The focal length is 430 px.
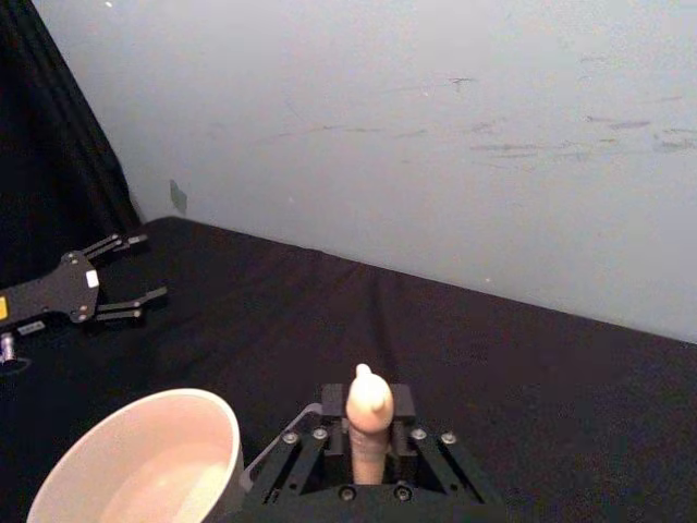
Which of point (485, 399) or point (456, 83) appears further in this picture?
point (456, 83)

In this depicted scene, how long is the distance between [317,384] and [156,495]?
152mm

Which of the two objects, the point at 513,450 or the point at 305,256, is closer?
the point at 513,450

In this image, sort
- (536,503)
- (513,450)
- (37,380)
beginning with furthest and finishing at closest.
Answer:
1. (37,380)
2. (513,450)
3. (536,503)

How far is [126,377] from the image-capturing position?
1.509ft

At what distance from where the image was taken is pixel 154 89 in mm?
683

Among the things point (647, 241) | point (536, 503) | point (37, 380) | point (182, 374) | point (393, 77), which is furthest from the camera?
point (37, 380)

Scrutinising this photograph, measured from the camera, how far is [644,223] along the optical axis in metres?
0.333

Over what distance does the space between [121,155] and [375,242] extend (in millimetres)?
648

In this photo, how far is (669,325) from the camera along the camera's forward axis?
36.2 cm

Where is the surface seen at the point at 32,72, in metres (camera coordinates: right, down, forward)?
(-0.589, -0.356, 0.797)

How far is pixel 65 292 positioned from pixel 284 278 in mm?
259

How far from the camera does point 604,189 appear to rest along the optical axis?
338 millimetres

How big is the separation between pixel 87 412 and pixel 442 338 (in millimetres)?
359

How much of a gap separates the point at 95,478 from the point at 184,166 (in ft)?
1.850

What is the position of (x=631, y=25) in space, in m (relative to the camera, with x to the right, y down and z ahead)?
(0.186, -0.154, 0.277)

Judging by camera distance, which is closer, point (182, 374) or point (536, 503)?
point (536, 503)

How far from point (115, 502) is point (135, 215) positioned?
817 mm

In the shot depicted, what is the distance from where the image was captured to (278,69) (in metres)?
0.493

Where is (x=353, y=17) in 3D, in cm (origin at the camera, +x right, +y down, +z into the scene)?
(0.7, -22.9, 39.9)

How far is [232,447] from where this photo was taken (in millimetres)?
291

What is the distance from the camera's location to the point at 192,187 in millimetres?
774

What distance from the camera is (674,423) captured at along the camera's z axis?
294 mm
